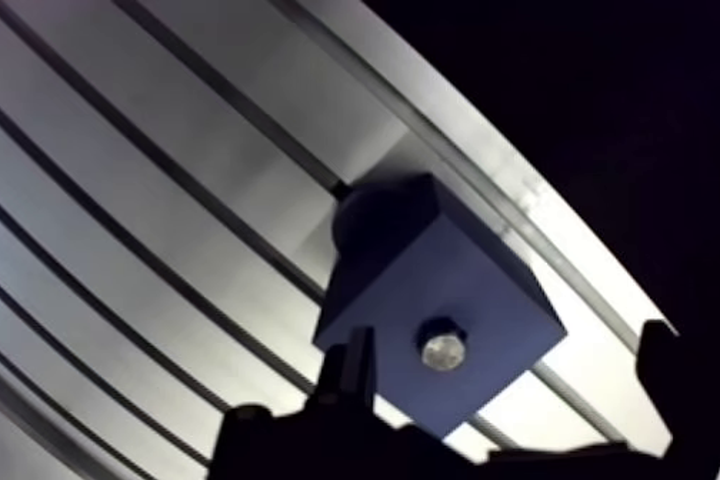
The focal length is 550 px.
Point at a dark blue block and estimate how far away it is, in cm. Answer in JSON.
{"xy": [427, 267], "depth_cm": 20.5}
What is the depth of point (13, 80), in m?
0.233
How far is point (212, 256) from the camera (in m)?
0.277
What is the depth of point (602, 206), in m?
1.009
